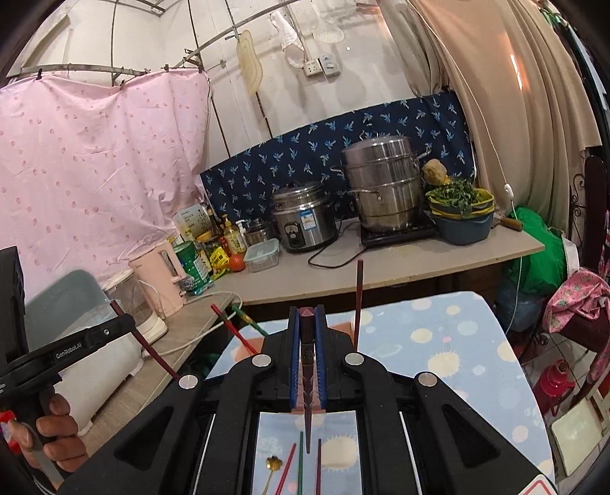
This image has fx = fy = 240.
**Question:** Distance from camera to point [401, 289]: does it exceed 70 inches? (yes/no)
**Answer:** no

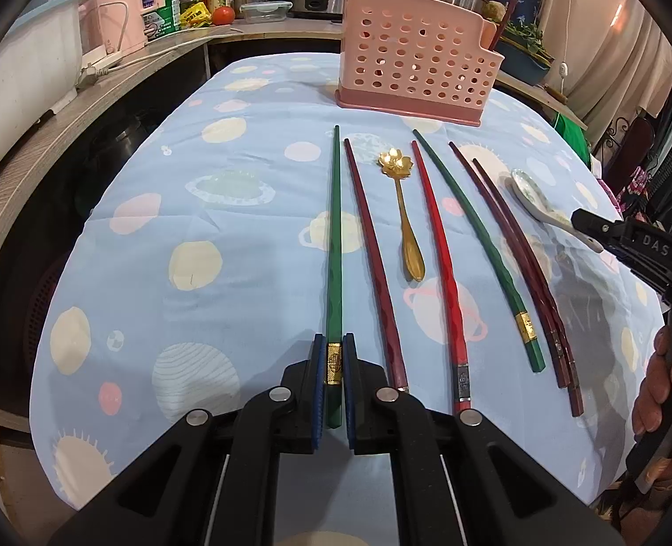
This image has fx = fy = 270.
**Question:** Distance from camera to point [329, 502]: does it exceed 1 inch? (yes/no)
**Answer:** yes

